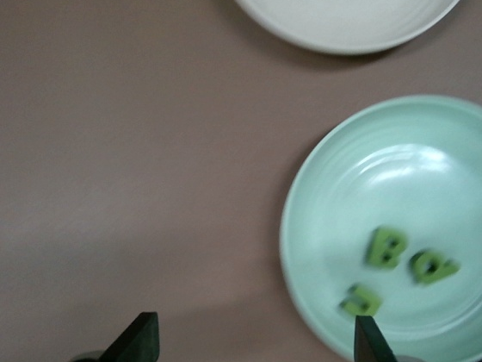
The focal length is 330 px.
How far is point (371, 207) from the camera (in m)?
0.255
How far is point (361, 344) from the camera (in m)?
0.137
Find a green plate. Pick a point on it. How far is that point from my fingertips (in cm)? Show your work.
Where the fingertips would meet: pixel (257, 330), depth ≈ 16.4 cm
Green plate: pixel (433, 168), depth ≈ 25.4 cm
Ahead = object depth - fingertip depth = 25.4 - 16.4 = 9.0 cm
Right of the fingertips ≈ 12.9 cm
Down from the fingertips ≈ -9.0 cm
Total distance = √(ahead² + right² + down²) = √(9.0² + 12.9² + (-9.0)²) = 18.1 cm
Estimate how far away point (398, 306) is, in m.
0.260
